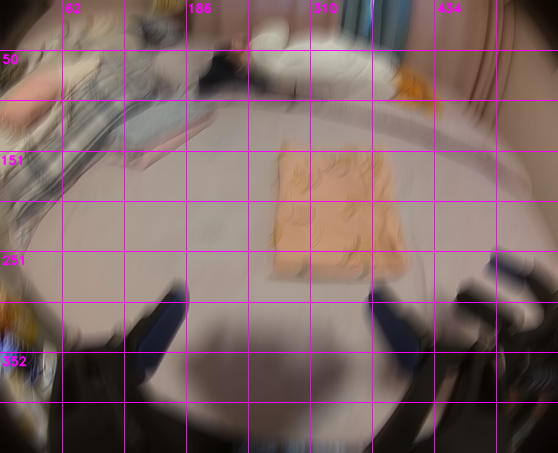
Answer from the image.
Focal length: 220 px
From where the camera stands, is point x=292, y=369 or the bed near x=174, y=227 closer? point x=292, y=369
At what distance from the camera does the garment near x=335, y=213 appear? ~283 millimetres
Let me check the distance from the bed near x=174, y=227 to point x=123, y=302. ~135 millimetres
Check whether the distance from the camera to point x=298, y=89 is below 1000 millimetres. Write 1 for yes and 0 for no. 1
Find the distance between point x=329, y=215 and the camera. ~282 millimetres
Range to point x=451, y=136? ~487 millimetres
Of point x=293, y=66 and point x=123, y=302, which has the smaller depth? point x=123, y=302
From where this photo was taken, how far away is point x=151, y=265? ~250 millimetres
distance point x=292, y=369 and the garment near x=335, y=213 ~201 millimetres
